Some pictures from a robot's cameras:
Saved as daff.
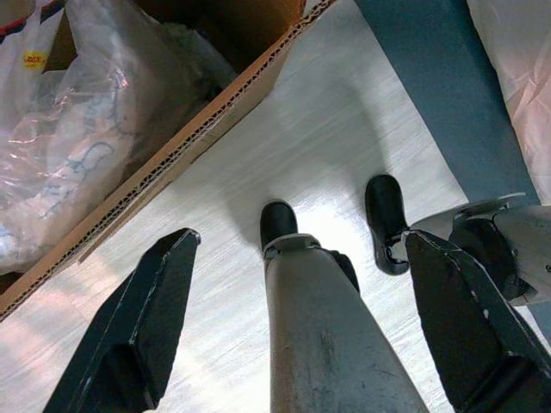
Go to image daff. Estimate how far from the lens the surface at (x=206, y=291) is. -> Its depth is about 65.5 centimetres.
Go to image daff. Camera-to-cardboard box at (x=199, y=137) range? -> The cardboard box at (x=199, y=137) sits about 19.9 centimetres away.
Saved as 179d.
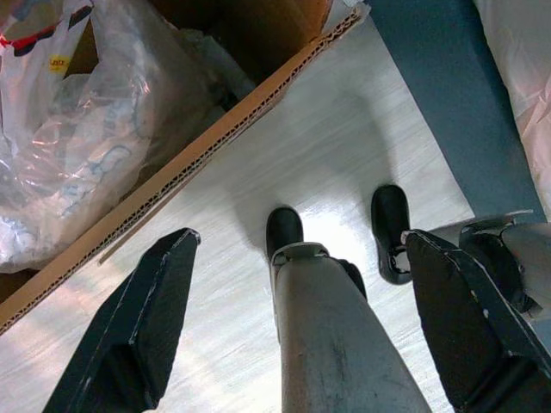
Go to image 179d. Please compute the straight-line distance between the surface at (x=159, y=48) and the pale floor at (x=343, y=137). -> ~38.3 centimetres
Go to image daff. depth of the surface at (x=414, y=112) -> Close to 63.6 centimetres.
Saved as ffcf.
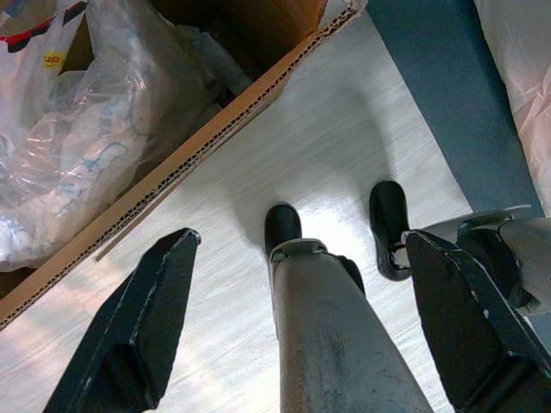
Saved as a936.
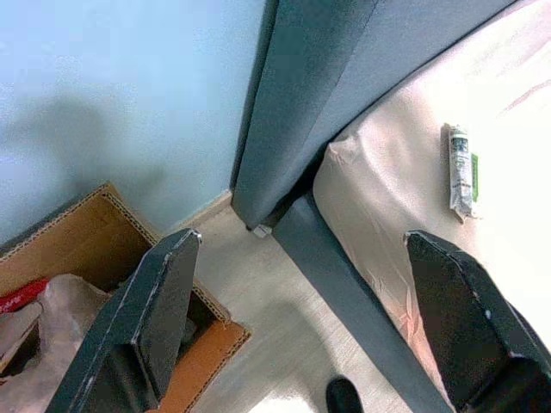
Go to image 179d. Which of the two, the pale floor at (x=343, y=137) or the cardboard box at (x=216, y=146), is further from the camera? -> It would be the pale floor.
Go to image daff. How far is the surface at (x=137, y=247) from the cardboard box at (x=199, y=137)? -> ~49.8 centimetres
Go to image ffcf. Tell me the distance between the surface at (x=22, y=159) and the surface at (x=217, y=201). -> It comes to 36.3 centimetres.
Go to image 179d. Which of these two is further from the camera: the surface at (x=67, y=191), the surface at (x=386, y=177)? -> That would be the surface at (x=386, y=177).
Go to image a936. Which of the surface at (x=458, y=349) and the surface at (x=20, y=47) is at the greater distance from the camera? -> The surface at (x=20, y=47) is further.
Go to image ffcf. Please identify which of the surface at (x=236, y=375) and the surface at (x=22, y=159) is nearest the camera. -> The surface at (x=22, y=159), I think.
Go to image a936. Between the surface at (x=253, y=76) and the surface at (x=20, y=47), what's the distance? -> Best guess: 24.1 centimetres.
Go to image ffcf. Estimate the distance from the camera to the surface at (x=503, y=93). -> Around 43.1 centimetres.
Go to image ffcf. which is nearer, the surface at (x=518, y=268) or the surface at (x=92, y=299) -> The closer one is the surface at (x=518, y=268).
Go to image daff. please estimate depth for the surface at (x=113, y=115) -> 30.4 centimetres, roughly.
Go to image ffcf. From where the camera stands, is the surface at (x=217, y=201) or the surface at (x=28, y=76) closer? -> The surface at (x=28, y=76), by the look of it.
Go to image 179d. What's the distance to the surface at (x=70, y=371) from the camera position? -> Looks like 6.3 centimetres.
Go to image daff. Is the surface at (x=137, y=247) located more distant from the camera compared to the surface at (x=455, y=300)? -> yes
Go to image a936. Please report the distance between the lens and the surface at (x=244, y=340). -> Looks like 32.4 centimetres.
